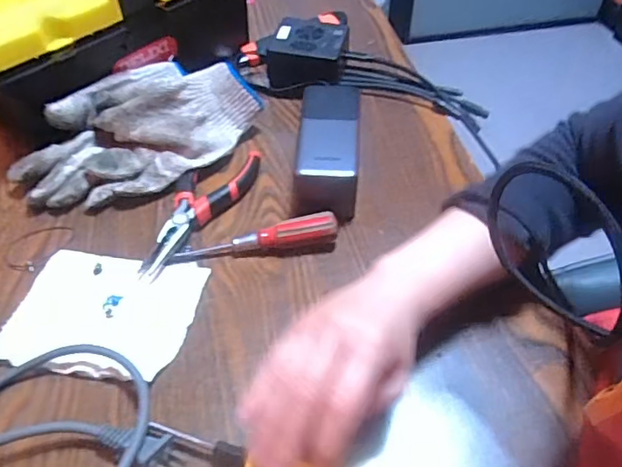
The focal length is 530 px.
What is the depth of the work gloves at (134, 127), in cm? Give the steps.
Opposite edges: (12, 184), (238, 75)
Real size ~ 23.2 cm
Size in the image = sqrt((238 - 12)**2 + (184 - 75)**2) = 251 px
Depth = focal length * real size / size in the image = 530 * 23.2 / 251 = 49.0 cm
